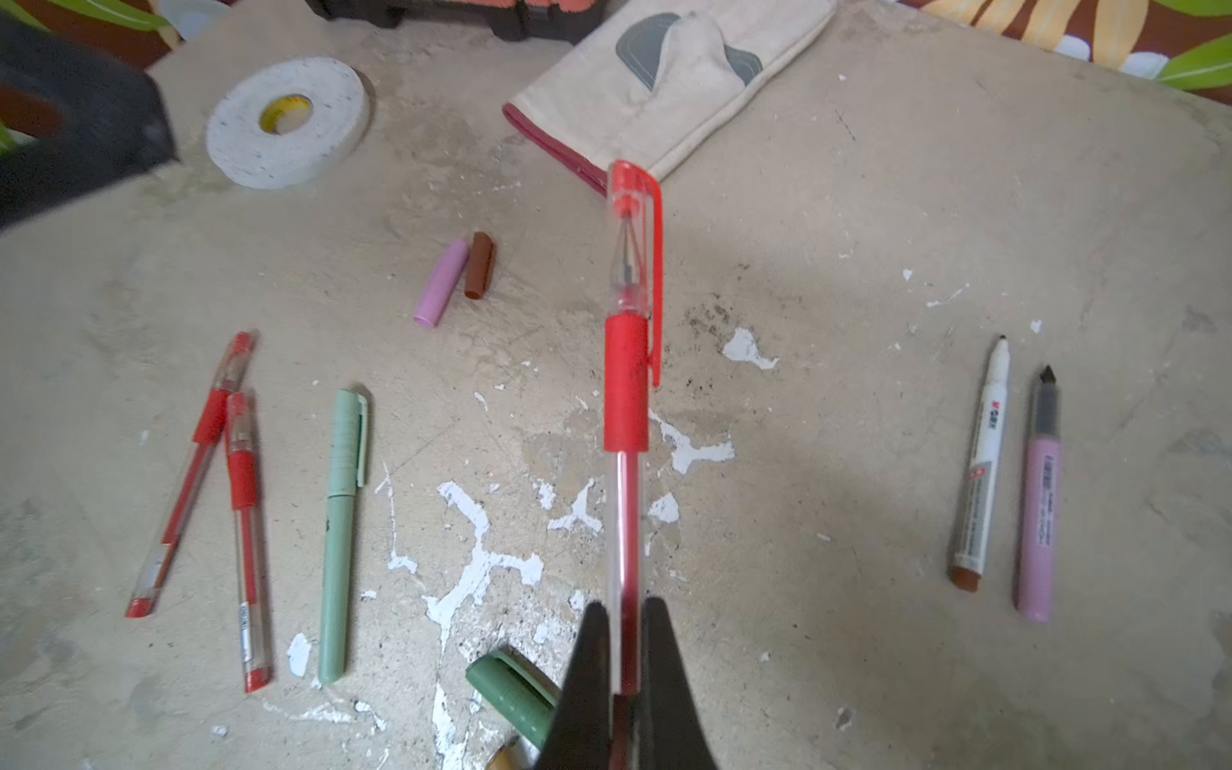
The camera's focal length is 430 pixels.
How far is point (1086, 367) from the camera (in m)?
0.235
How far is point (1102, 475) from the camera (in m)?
0.215
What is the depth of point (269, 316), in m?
0.280
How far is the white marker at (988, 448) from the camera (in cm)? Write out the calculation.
Actual size ≈ 12.5 cm
Opposite edges: (963, 589), (1008, 346)
Size in pixels = √((1008 - 963)² + (589 - 346)²) = 247 px
Depth = focal length × actual size / size in pixels = 430 × 12.5 / 247 = 21.8 cm
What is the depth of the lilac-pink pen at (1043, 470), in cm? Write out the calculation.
Actual size ≈ 12.2 cm
Opposite edges: (1034, 621), (1050, 367)
Size in pixels = √((1050 - 1034)² + (621 - 367)²) = 255 px
Depth = focal length × actual size / size in pixels = 430 × 12.2 / 255 = 20.6 cm
